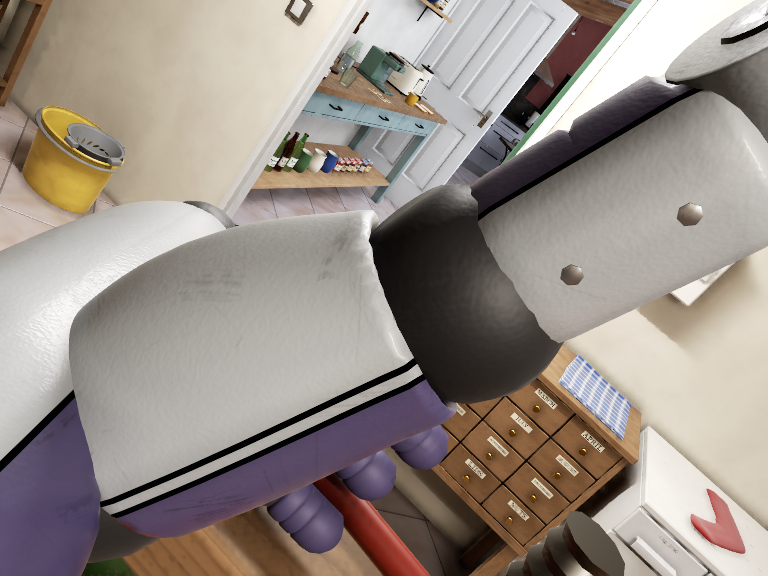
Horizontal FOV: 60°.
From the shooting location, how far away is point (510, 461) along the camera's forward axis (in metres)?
1.93

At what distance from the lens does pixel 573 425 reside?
1845 millimetres

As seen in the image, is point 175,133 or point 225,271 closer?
point 225,271

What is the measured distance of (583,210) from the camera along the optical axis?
6.0 cm

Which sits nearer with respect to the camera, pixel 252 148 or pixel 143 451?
pixel 143 451

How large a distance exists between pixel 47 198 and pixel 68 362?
9.246 ft

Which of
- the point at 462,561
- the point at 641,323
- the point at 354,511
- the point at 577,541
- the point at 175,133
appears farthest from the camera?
the point at 175,133

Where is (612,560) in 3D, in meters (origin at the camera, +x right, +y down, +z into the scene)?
(0.059, 0.071, 0.172)

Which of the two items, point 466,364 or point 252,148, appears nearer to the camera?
point 466,364

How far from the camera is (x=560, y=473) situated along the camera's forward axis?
186.2 centimetres

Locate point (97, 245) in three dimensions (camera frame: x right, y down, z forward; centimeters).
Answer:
(-4.1, -0.6, 9.4)

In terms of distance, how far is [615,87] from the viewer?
6.670 ft

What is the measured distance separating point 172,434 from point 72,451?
0.01 metres

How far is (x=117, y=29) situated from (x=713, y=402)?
8.652ft

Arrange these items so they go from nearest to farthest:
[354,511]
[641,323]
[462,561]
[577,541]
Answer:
[577,541]
[354,511]
[641,323]
[462,561]

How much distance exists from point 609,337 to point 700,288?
1.070ft

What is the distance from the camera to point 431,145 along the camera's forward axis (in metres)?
5.35

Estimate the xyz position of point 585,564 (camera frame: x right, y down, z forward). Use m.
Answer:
(0.051, 0.070, 0.166)

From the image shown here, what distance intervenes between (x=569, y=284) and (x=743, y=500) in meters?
2.39

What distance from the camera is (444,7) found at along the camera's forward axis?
4627 mm

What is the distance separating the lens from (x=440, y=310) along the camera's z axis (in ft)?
0.21

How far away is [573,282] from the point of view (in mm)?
62
